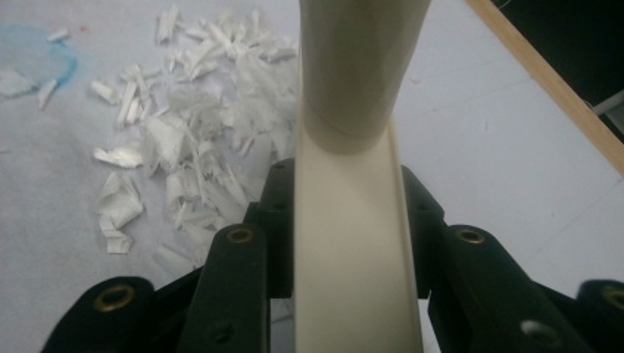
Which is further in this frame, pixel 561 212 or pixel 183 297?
pixel 561 212

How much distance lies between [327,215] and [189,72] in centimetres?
14.7

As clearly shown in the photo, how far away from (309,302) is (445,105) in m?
0.23

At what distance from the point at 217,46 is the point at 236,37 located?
0.02m

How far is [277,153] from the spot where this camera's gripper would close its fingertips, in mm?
76

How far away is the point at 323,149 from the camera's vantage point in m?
0.09

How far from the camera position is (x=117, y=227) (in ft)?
0.45

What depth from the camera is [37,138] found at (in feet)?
0.48

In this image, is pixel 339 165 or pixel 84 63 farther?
pixel 84 63

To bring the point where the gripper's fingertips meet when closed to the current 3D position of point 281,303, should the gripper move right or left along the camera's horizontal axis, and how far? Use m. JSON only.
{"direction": "left", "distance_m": 0.021}

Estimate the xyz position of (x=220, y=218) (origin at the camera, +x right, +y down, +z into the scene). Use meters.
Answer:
(-0.044, 0.020, 0.153)

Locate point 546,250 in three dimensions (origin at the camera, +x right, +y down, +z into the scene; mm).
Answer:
(158, 50, 213)

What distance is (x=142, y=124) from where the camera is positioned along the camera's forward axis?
0.16 m

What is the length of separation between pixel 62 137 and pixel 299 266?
5.60 inches

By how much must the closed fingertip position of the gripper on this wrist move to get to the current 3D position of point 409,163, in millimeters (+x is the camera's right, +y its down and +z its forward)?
(56, -15, 97)

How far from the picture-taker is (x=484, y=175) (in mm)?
228

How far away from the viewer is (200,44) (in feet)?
0.65

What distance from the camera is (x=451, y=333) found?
0.214ft

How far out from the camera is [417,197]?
0.09 metres

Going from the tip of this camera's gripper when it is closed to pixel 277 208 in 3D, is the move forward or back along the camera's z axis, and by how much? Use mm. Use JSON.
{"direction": "back", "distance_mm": 28}

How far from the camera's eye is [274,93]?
20.0cm

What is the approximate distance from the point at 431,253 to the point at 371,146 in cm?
3.4

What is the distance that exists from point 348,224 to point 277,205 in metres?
0.02

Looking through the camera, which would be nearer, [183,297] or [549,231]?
[183,297]

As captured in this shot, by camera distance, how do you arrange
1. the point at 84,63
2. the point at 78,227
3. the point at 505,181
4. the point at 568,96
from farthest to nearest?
the point at 568,96
the point at 505,181
the point at 84,63
the point at 78,227

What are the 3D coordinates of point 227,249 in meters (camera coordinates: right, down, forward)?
(-0.018, 0.016, 0.068)

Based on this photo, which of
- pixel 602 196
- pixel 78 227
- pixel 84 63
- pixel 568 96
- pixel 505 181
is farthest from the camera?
pixel 568 96
